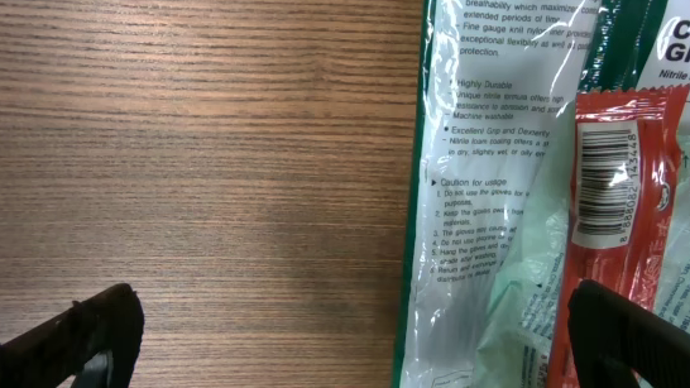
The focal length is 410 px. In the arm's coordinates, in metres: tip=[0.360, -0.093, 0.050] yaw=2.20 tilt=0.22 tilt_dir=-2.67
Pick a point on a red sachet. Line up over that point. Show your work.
Red sachet: pixel (626, 145)
Spot straight below the gripper: (348, 216)
Gap right in the image ≈ 0.065 m
Gap up in the image ≈ 0.037 m
Image right, in the arm's axes = (cos(yaw), sin(yaw)) = (cos(2.20), sin(2.20)) = (-0.589, 0.808)
Image up, in the arm's axes = (-sin(yaw), cos(yaw)) = (-0.808, -0.589)
Move = gap right · image right + gap up · image up = 0.065 · (-0.589, 0.808) + 0.037 · (-0.808, -0.589) = (-0.068, 0.031) m
Target = tip + move = (0.360, -0.093) + (-0.068, 0.031) = (0.292, -0.062) m
Distance to move = √((-0.068)² + 0.031²) = 0.075 m
Lined up before moving (within 0.02 m)? 0.075 ≥ 0.02, so no
